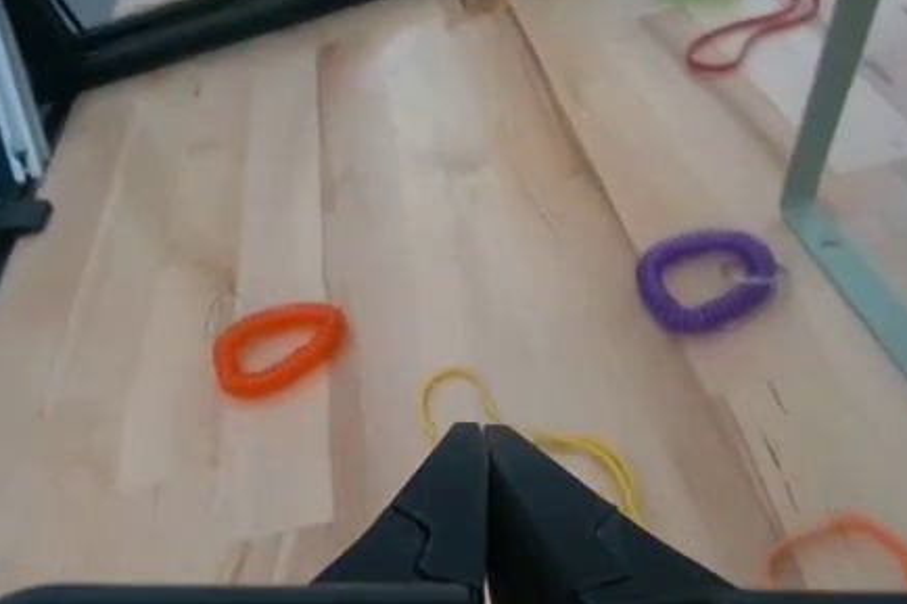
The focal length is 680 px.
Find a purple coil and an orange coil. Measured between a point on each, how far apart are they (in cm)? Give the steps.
Purple coil: at (699, 318), depth ≈ 25.4 cm
Orange coil: at (299, 316), depth ≈ 30.4 cm
Gap in the image plane ≈ 15.9 cm
Depth gap = 30.4 − 25.4 = 5.0 cm
Straight-line distance = √(gap in the image plane² + depth gap²) = √(15.9² + 5.0²) = 16.7 cm
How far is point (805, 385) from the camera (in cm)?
23.2
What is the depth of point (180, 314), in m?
0.333
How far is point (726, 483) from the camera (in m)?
0.217
